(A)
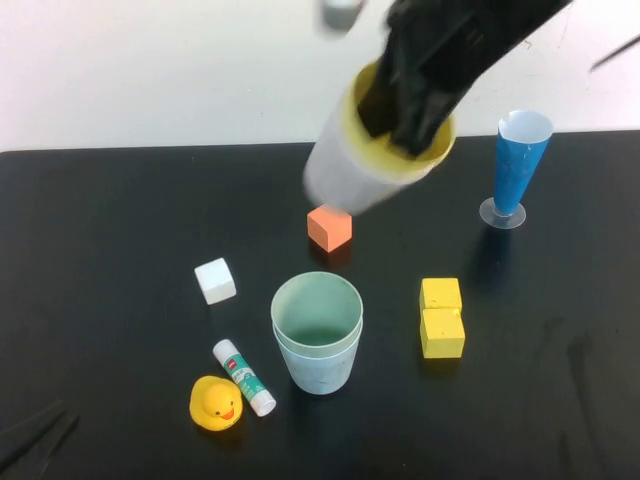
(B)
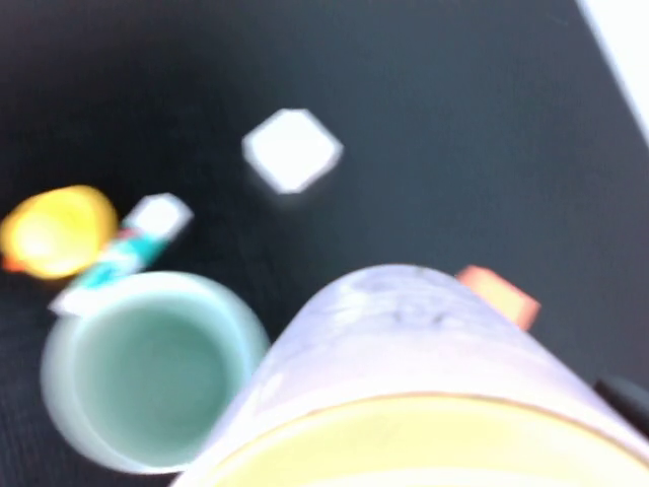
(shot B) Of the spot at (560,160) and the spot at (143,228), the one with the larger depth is the spot at (560,160).
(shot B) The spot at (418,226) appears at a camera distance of 418 mm.
